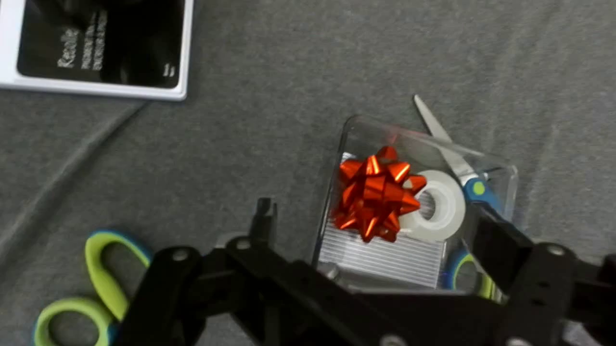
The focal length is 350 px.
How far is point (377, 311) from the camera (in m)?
0.079
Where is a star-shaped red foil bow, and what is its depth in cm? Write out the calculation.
Pixel: (378, 195)
Endpoints: (374, 237), (387, 145)
Apparent size = sqrt((387 - 374)^2 + (237 - 145)^2) = 93 px
Real size: about 6.8 cm
Distance = focal length * real size / apparent size = 350 * 6.8 / 93 = 25.6 cm
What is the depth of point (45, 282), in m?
0.227
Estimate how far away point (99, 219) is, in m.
0.237
